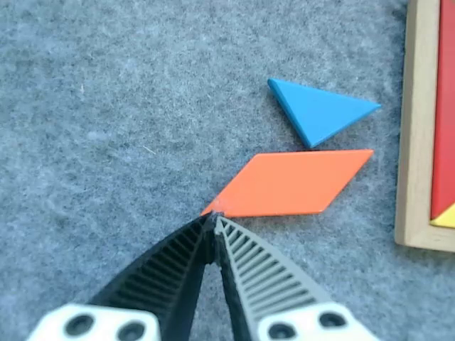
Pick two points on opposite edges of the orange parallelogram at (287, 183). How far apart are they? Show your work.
Real size ~ 2.5 cm
Opposite edges: (286, 152), (288, 214)
Size in the image = sqrt((288 - 286)**2 + (214 - 152)**2) = 62 px
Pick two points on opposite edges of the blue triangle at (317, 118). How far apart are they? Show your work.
Real size ~ 2.4 cm
Opposite edges: (310, 148), (324, 90)
Size in the image = sqrt((324 - 310)**2 + (148 - 90)**2) = 60 px
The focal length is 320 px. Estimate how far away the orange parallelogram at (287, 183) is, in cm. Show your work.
Distance = focal length * real size / size in the image = 320 * 2.5 / 62 = 12.9 cm
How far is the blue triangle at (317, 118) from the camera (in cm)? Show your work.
Distance = focal length * real size / size in the image = 320 * 2.4 / 60 = 12.8 cm
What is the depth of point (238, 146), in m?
0.138
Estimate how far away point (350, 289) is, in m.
0.132
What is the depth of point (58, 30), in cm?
14.3
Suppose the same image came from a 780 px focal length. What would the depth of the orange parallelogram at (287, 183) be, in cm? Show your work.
Distance = focal length * real size / size in the image = 780 * 2.5 / 62 = 31.5 cm
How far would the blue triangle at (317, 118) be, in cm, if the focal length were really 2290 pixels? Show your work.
Distance = focal length * real size / size in the image = 2290 * 2.4 / 60 = 91.6 cm
